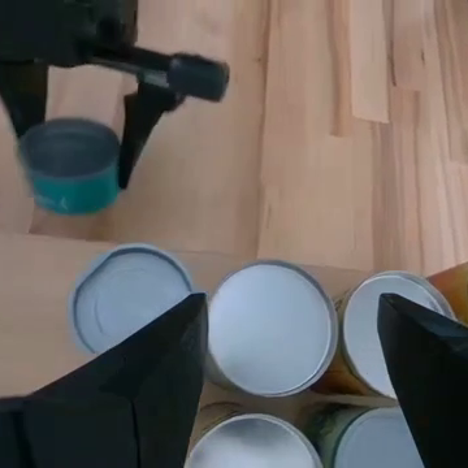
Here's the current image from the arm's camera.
How wide do my fingers need to spread to hold the teal can at (70, 165)?
A) 0.03 m
B) 0.02 m
C) 0.06 m
C) 0.06 m
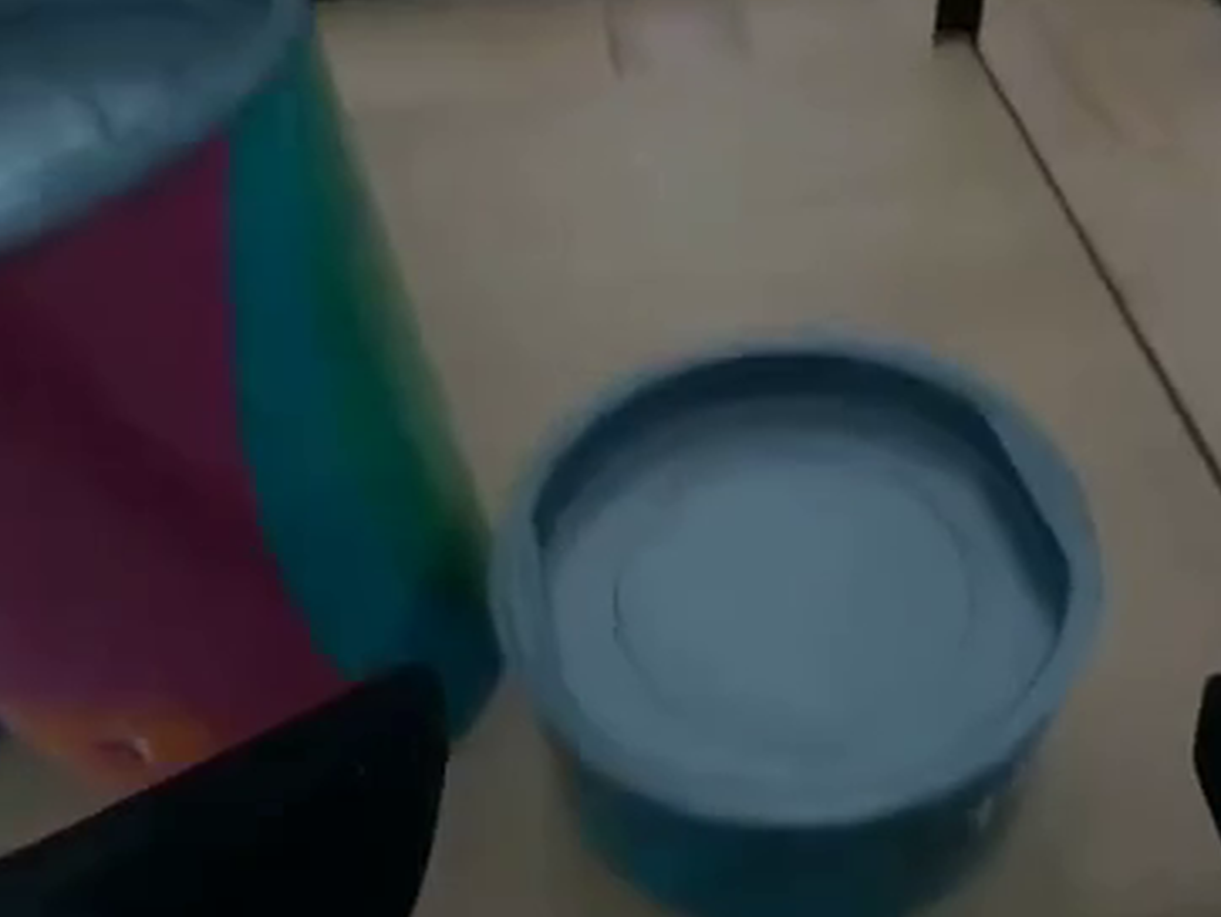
How wide do my fingers need to spread to hold the low blue-grey can at (794, 615)?
A) 0.23 m
B) 0.06 m
C) 0.12 m
B) 0.06 m
